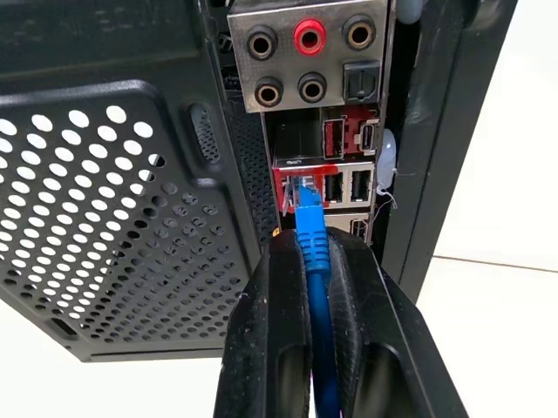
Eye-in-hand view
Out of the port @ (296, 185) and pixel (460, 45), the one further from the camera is the port @ (296, 185).
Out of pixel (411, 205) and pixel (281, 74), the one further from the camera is pixel (411, 205).
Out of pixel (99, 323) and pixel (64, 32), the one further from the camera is pixel (99, 323).
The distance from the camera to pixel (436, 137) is 4.2 inches.
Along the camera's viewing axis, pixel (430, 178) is 4.6 inches out.
